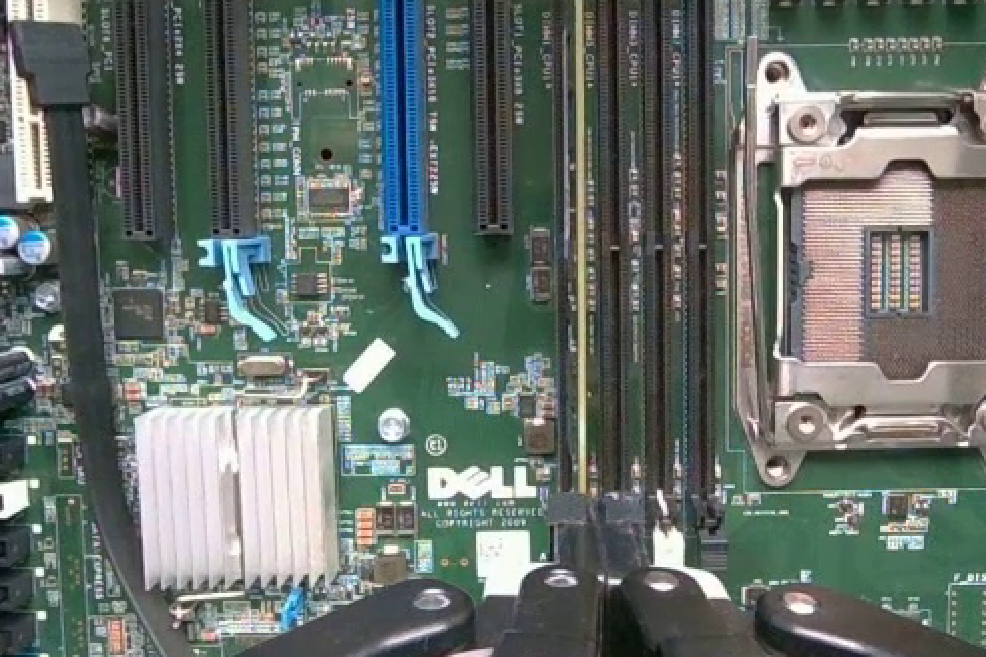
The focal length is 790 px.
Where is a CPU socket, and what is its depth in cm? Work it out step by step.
Location: (898, 211)
Opposite edges: (894, 93), (900, 446)
Apparent span = sqrt((900 - 894)^2 + (446 - 93)^2) = 353 px
True span: about 8.3 cm
Distance = focal length * true span / apparent span = 790 * 8.3 / 353 = 18.6 cm
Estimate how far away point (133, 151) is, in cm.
18.3
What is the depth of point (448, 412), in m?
0.192
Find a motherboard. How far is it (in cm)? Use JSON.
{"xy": [585, 137], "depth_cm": 18.6}
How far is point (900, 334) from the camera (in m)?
0.187
